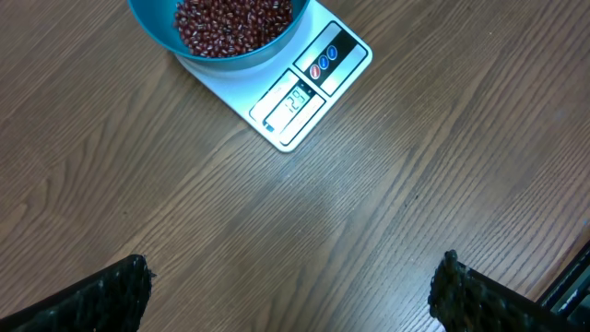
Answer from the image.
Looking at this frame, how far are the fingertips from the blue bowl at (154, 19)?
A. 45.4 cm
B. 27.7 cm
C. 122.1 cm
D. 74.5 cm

B.

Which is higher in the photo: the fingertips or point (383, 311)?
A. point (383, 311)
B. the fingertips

B.

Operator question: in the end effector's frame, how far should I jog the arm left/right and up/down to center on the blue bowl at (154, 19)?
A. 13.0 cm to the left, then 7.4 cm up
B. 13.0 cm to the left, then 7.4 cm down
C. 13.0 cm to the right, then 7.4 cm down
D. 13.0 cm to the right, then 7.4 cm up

A.

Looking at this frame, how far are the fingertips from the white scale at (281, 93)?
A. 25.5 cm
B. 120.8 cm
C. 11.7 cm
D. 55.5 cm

A.

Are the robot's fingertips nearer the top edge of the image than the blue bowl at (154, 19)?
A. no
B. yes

A.

